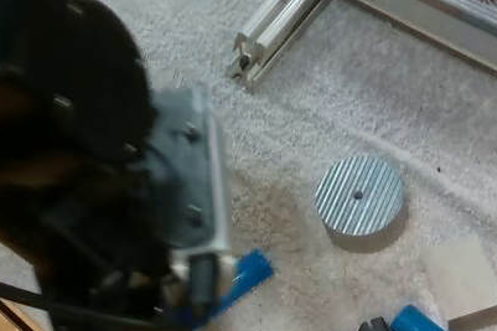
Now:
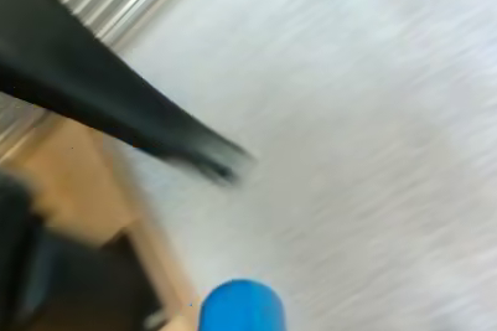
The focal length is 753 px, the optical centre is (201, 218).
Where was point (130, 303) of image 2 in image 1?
out of view
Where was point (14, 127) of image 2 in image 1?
out of view
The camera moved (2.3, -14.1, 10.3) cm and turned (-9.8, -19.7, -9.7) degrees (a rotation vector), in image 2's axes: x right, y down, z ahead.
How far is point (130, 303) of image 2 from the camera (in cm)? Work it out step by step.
In image 1: out of view, so can't triangulate
Estimated depth ~ 46.7 cm
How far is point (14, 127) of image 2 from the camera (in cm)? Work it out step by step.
In image 1: out of view, so can't triangulate
Estimated depth ~ 59.4 cm
